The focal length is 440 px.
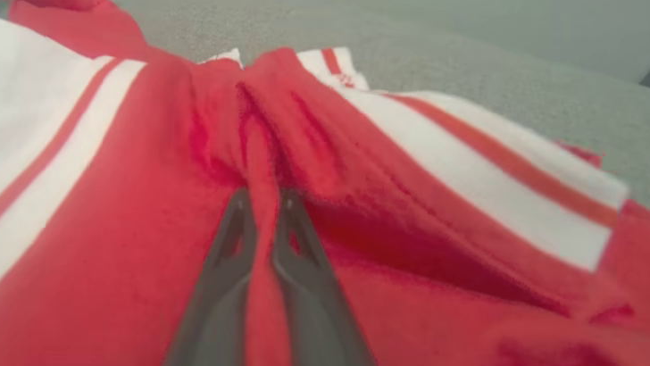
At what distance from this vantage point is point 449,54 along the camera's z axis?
0.822ft

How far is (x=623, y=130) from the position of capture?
21.9 cm

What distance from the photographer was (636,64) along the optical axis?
0.505 metres

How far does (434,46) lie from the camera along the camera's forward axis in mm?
255

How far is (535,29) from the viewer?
516 millimetres

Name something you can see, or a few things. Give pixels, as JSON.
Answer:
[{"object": "red-and-white garment", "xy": [417, 293]}]

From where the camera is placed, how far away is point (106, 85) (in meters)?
0.143

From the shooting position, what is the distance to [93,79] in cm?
14.5

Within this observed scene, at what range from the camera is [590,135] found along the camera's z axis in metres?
0.213
